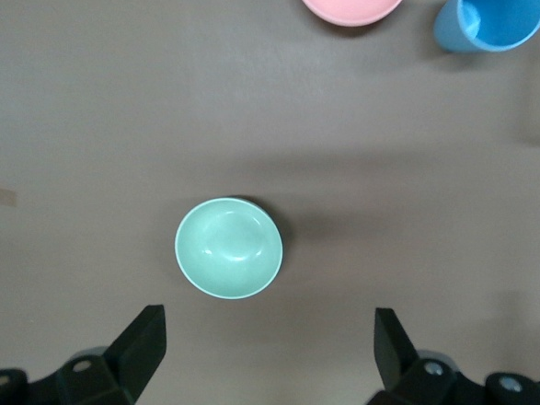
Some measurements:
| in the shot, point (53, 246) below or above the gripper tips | above |
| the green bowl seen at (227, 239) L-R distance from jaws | 8.1 centimetres to the left |
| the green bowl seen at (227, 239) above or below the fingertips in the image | above |
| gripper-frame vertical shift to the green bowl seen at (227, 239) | 5.3 centimetres down |
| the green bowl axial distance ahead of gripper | 32.5 centimetres |
